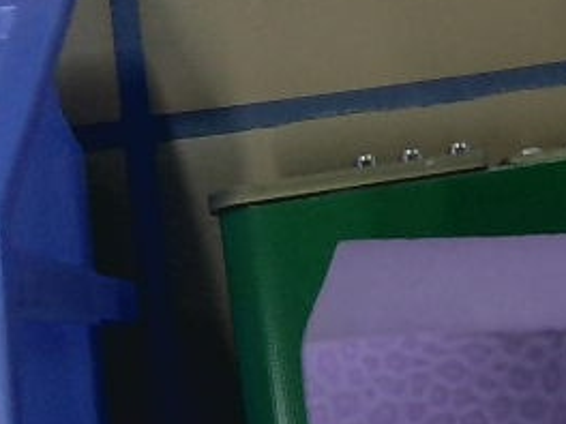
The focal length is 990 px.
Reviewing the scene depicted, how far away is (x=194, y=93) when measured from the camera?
32.3 centimetres

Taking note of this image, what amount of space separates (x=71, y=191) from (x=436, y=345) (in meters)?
0.201

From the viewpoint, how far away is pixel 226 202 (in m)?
0.254

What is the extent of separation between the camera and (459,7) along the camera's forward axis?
12.54 inches

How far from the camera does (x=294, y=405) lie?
24.5 cm

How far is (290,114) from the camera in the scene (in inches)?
12.63

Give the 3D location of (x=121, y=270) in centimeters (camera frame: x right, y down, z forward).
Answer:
(-4.9, 1.8, 32.1)

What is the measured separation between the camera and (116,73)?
12.84 inches

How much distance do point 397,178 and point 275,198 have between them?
0.101 ft

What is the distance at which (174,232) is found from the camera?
0.321m

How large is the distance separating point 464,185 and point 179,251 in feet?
0.356

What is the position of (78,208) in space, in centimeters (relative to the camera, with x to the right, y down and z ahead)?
(-6.1, -0.1, 31.5)

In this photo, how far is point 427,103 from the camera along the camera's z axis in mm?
317

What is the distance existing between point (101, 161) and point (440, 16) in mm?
117

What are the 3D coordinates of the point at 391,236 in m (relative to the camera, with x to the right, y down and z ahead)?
(0.027, 0.006, 0.246)

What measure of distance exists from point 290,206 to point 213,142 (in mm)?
80

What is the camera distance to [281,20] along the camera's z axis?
322 mm

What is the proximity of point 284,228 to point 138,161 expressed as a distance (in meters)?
0.090
